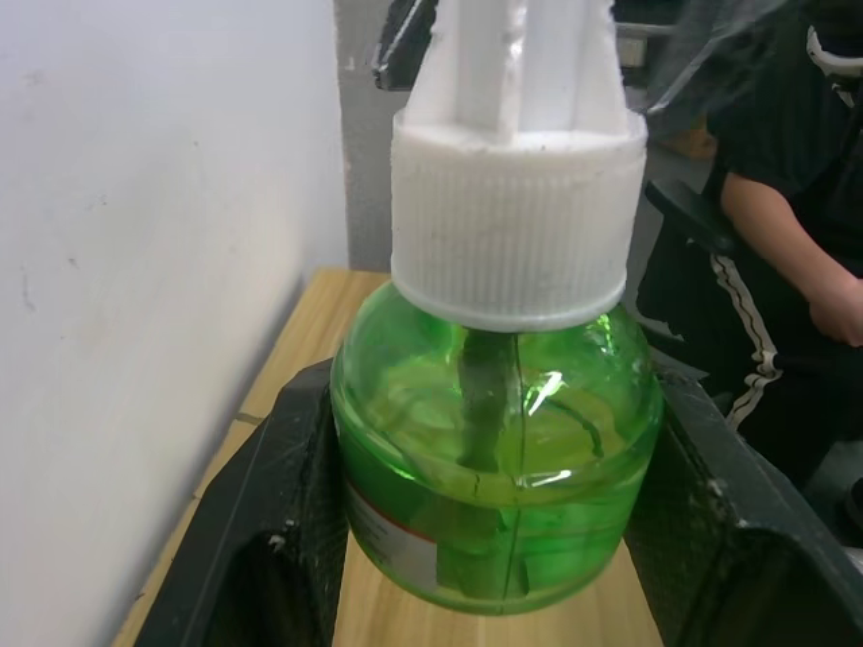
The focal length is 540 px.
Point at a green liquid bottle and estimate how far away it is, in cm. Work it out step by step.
Location: (445, 506)
Edges: (341, 439), (644, 470)
Size in pixels = √((644 - 341)² + (470 - 439)²) = 305 px
Physical size ≈ 3.8 cm
Depth = focal length · physical size / size in pixels = 540 · 3.8 / 305 = 6.7 cm
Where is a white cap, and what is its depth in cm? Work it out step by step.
Location: (519, 140)
Edges: (393, 165), (643, 165)
Size in pixels = 643 - 393 = 250 px
Physical size ≈ 2.6 cm
Depth = focal length · physical size / size in pixels = 540 · 2.6 / 250 = 5.6 cm
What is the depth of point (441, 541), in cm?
6.5
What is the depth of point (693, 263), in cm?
83.3
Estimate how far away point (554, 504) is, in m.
0.061
